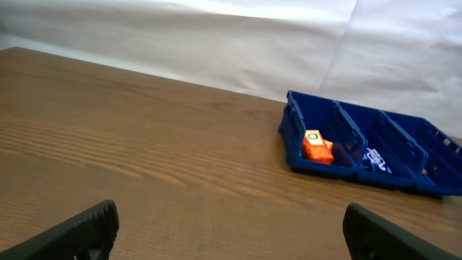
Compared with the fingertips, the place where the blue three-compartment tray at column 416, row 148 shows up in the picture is higher.
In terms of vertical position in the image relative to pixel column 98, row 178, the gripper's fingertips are further down.
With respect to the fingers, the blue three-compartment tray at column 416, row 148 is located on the right.
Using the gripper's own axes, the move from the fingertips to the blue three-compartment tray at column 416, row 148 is 28.7 cm right, 11.7 cm down and 26.7 cm forward.
